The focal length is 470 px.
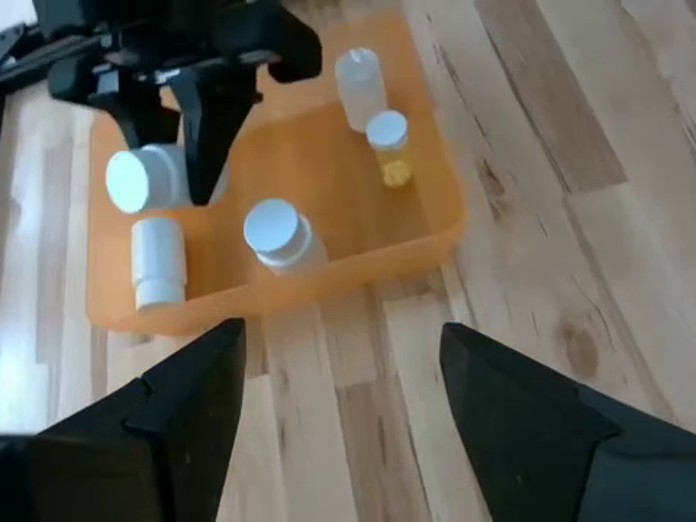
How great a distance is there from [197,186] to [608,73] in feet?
1.005

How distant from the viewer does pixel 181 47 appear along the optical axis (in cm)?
27.4

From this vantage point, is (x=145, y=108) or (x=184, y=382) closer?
(x=184, y=382)

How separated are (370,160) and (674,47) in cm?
22.9

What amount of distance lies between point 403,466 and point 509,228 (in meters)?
0.172

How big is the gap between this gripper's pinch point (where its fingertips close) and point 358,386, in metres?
0.213

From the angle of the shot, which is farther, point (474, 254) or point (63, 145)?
point (63, 145)

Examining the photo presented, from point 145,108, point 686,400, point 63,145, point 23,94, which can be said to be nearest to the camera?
point 686,400

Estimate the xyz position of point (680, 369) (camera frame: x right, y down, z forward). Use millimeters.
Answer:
(189, 62, 282)

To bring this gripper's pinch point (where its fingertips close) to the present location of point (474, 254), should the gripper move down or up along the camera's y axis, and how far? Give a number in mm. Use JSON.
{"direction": "up", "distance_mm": 24}

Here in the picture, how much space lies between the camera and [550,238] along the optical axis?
1.061 ft

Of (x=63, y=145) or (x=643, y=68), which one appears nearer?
(x=643, y=68)

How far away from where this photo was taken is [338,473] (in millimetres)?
296

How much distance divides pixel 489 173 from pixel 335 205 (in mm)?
115

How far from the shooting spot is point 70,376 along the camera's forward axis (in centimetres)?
35.9

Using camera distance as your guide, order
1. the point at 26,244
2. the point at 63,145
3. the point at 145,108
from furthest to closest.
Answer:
1. the point at 63,145
2. the point at 26,244
3. the point at 145,108

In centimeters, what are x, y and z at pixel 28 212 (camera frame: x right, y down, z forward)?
(-31.3, -4.8, 43.2)

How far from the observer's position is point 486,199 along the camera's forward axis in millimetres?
343

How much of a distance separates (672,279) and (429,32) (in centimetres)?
26.5

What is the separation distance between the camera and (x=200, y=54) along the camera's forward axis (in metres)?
0.278

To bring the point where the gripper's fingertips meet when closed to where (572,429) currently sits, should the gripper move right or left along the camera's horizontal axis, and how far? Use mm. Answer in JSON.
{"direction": "right", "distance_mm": 29}

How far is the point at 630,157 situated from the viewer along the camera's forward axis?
333 mm

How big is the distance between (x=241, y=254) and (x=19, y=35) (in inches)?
16.03

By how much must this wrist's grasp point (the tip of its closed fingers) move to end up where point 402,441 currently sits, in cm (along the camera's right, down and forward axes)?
(3.3, 9.3, 18.6)

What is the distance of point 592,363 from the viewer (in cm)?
29.2

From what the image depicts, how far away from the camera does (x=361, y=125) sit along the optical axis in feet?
1.214

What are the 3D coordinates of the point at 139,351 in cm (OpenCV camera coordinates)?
(-16.3, 7.1, 35.4)
